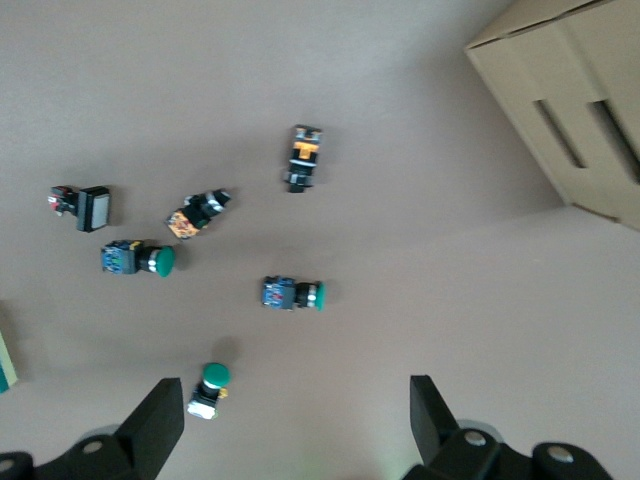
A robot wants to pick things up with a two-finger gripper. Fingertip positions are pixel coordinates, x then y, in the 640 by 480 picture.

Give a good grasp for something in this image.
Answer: [[260, 293], [327, 290]]

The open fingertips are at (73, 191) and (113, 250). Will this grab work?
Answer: No

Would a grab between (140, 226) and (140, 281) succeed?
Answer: Yes

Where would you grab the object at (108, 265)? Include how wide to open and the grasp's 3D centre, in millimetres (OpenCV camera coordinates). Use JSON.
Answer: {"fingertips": [[140, 233], [142, 274]], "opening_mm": 56, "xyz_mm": [-229, 16, 488]}

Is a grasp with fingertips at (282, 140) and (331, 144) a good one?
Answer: Yes

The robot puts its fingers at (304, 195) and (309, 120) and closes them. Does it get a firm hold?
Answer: Yes

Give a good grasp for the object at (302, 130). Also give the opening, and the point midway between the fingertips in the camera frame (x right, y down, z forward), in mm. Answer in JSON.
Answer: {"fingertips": [[282, 156], [324, 162]], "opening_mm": 50, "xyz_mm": [-22, -96, 455]}

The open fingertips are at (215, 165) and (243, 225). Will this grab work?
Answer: No

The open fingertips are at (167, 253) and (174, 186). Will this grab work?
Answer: No

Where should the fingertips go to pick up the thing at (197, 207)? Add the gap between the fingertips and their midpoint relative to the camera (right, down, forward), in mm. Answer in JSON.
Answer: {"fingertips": [[181, 191], [219, 225]], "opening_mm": 61, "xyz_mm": [-149, -40, 472]}

